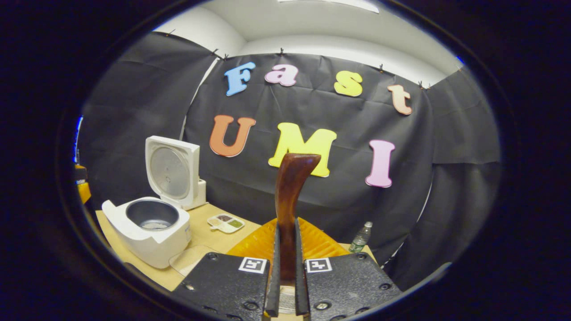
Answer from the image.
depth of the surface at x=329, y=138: 76 cm
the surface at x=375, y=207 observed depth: 68 cm
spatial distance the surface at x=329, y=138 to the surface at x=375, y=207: 53 cm
